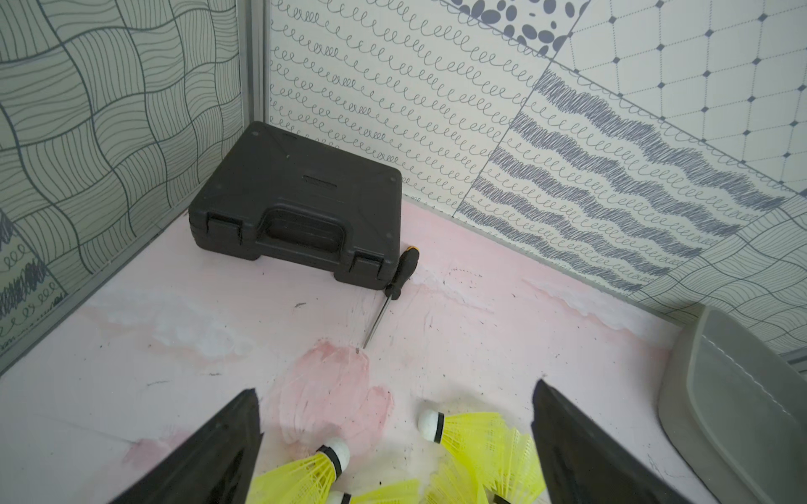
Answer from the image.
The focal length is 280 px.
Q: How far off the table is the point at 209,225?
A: roughly 2.1 inches
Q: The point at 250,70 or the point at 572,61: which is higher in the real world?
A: the point at 572,61
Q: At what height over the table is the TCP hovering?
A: roughly 8.4 inches
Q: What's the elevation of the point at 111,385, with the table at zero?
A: roughly 0.0 inches
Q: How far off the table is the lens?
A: roughly 12.3 inches
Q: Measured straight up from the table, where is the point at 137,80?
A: roughly 4.7 inches
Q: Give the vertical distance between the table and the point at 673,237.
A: roughly 5.1 inches
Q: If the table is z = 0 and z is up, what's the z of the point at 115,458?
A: roughly 0.0 inches
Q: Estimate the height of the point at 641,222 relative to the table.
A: roughly 5.2 inches
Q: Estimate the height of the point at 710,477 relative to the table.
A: roughly 0.8 inches
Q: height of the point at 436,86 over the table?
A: roughly 6.8 inches
